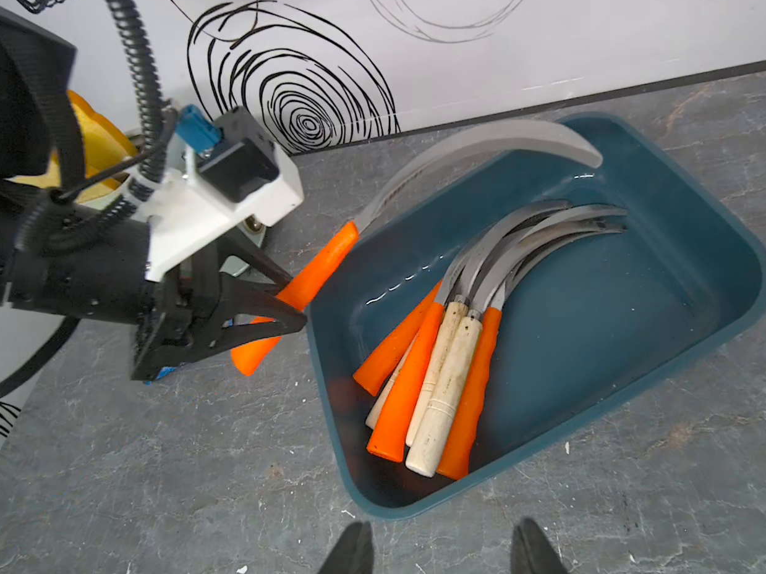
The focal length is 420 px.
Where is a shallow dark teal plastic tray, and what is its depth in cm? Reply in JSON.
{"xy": [635, 300], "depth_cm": 37.5}
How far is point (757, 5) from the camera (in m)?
0.425
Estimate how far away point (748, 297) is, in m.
0.298
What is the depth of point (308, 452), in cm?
42.3
